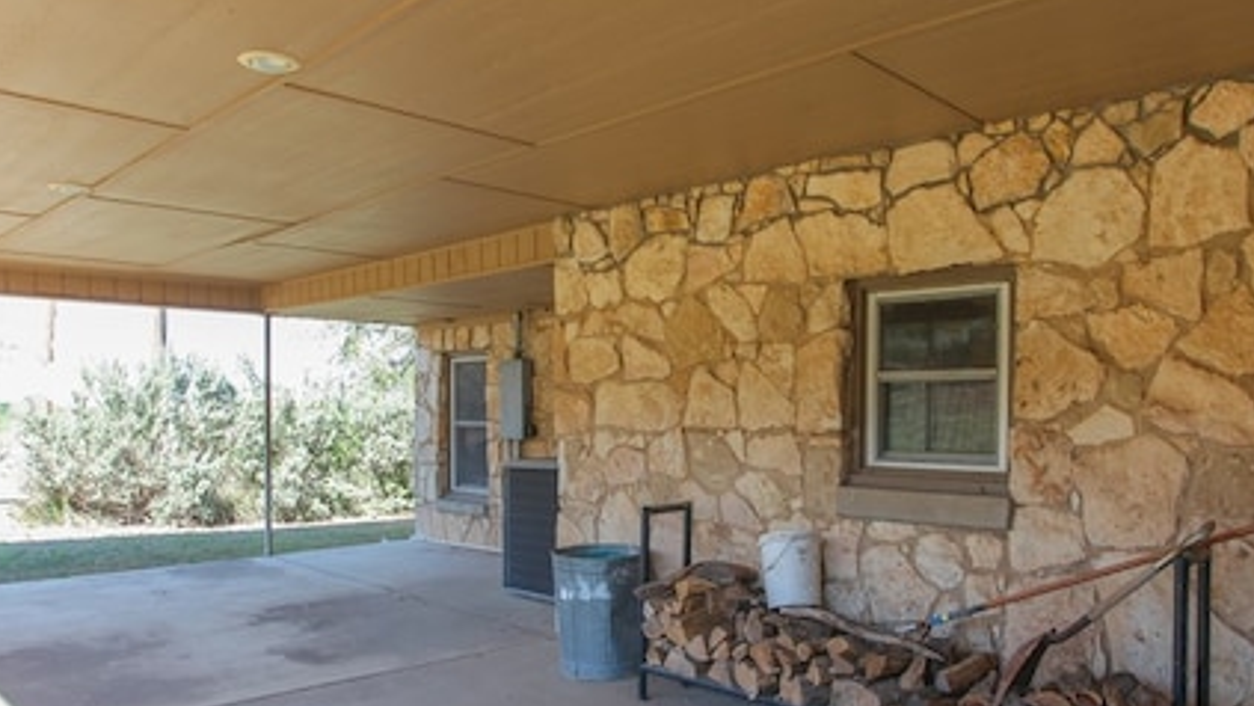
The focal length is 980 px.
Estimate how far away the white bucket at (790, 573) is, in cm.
428.5
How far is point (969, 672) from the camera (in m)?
3.627
